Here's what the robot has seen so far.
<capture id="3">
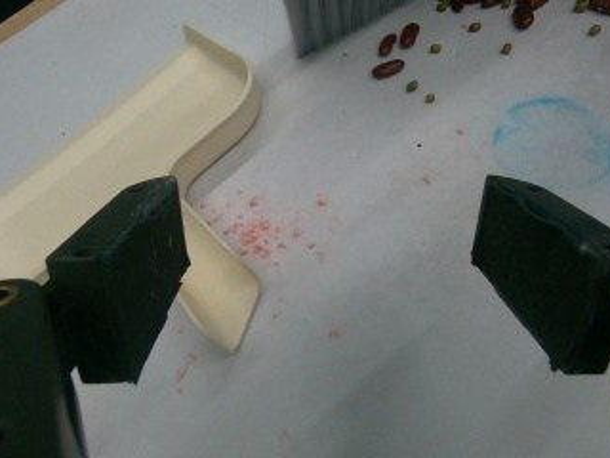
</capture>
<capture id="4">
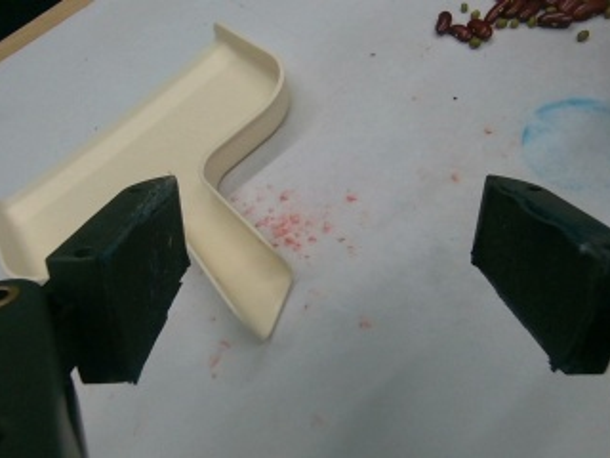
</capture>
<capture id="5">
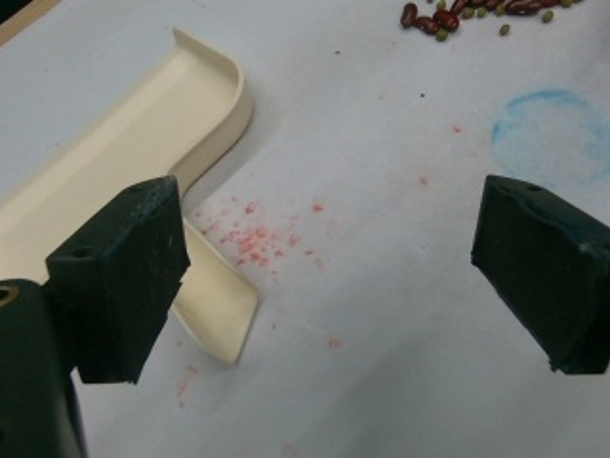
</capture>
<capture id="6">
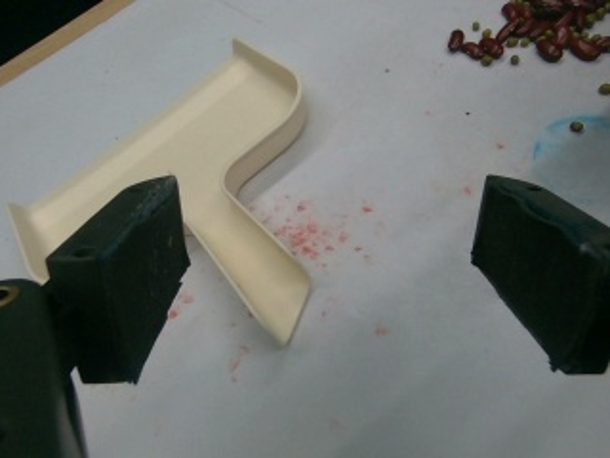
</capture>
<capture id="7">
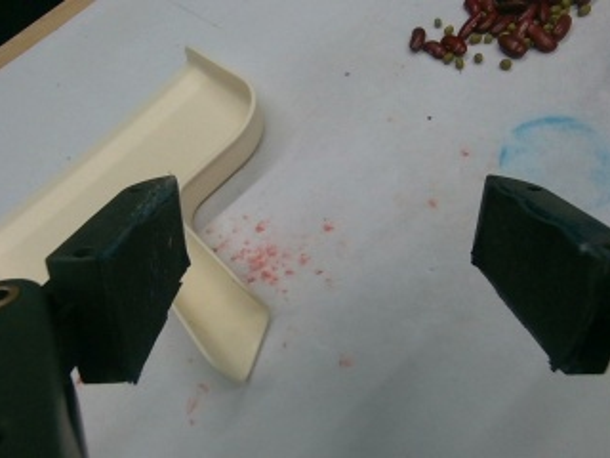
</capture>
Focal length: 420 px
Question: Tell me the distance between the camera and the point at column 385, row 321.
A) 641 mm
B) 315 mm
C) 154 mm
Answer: C

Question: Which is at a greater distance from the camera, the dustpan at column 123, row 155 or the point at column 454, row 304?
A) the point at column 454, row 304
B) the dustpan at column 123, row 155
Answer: B

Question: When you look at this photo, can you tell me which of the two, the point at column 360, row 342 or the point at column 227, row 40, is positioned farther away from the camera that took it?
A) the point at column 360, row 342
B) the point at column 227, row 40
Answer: B

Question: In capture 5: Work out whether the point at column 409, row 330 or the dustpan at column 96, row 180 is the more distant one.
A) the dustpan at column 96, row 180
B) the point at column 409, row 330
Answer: A

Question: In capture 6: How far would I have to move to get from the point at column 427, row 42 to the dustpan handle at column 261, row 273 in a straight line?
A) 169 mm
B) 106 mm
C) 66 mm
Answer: A

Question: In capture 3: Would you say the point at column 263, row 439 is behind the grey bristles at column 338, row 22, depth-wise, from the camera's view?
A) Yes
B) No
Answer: B

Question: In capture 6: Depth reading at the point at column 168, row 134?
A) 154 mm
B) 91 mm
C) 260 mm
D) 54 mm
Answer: C

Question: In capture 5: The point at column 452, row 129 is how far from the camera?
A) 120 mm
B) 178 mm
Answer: B

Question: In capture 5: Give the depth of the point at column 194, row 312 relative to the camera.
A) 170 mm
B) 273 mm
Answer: A

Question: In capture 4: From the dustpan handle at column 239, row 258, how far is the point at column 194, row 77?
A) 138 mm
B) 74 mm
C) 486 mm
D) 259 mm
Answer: A

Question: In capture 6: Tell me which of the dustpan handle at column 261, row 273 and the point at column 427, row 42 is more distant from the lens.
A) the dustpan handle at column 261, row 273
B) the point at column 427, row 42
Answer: B

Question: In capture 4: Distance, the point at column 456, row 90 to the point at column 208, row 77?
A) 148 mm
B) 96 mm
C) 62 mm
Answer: A

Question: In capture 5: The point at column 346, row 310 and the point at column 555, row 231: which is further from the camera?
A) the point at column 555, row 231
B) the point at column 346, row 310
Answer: B

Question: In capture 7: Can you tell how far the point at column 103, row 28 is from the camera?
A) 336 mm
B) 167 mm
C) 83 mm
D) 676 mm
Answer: A

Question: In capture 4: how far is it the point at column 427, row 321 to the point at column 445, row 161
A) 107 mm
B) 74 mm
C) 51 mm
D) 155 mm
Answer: B

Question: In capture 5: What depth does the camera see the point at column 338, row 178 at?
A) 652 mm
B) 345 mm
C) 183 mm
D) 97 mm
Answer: C

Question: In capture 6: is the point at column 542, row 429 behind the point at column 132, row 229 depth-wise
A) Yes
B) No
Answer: A

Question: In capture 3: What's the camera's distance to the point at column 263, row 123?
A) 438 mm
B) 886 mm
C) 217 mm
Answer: C

